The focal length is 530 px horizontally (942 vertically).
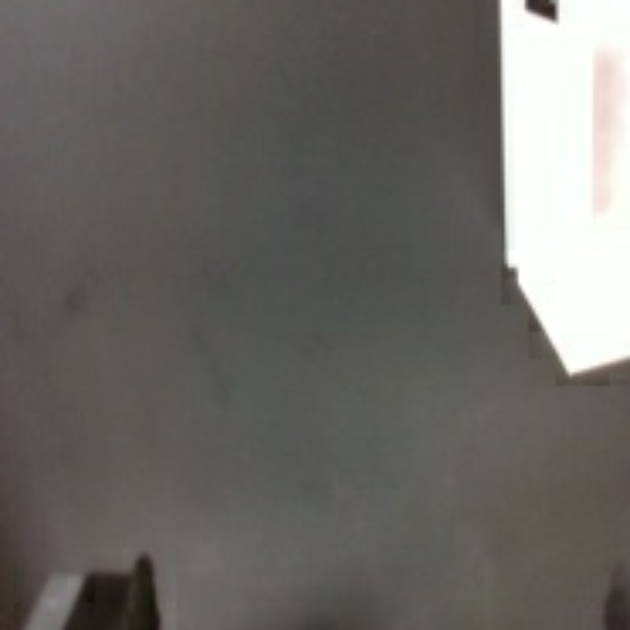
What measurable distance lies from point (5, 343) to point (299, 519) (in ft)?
0.31

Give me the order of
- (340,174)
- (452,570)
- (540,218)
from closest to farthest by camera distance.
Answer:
1. (540,218)
2. (340,174)
3. (452,570)

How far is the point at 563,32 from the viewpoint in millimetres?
106

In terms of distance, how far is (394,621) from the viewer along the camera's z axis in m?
0.18

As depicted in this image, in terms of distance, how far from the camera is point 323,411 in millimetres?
167

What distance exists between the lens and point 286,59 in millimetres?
145

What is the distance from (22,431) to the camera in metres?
0.17

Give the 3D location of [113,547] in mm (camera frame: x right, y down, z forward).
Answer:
(-65, 43, 178)

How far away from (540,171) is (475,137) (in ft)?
0.09

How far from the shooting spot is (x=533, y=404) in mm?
166

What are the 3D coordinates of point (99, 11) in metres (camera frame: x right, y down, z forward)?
(-0.056, -0.044, 0.144)

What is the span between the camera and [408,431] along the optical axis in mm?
168

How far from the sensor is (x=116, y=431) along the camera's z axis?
170 mm

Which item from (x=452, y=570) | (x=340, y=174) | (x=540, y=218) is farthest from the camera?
(x=452, y=570)

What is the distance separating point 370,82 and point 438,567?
0.09 m

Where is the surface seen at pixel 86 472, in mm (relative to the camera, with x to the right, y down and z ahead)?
(-72, 28, 173)

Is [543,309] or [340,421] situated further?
[340,421]

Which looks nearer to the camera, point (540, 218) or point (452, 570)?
point (540, 218)

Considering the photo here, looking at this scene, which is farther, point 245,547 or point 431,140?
point 245,547

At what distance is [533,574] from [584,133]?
10.6cm

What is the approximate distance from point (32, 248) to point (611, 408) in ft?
0.58

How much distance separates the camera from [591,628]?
0.600ft

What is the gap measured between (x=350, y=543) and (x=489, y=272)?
0.07 m
